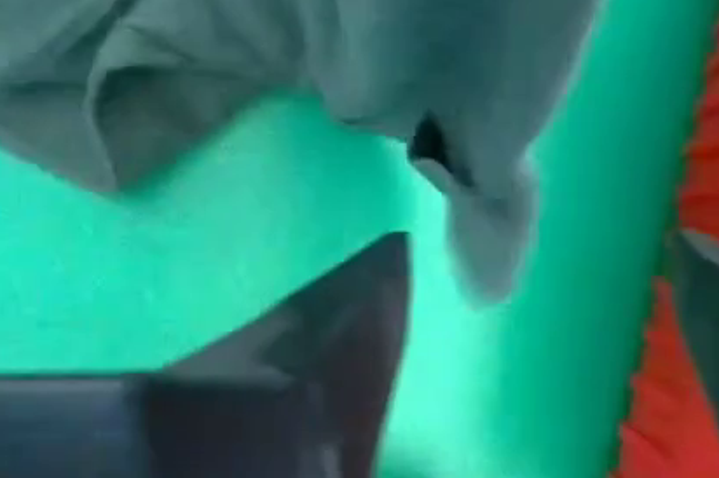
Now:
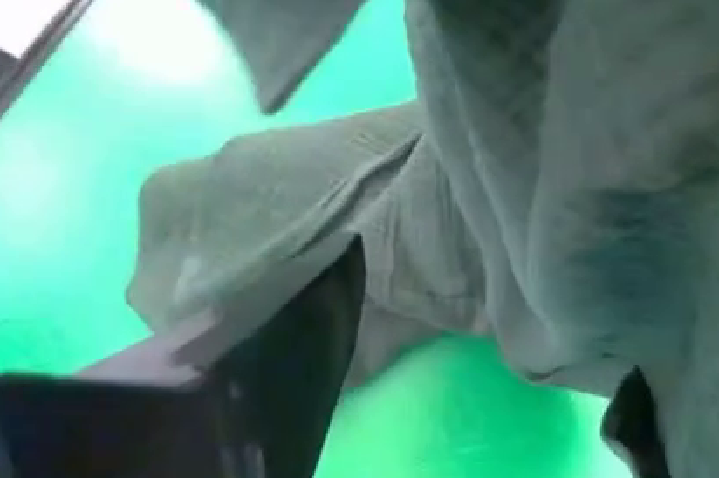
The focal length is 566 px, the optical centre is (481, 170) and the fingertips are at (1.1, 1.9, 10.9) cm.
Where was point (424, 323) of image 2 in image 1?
[249, 80]
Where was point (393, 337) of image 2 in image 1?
[223, 94]
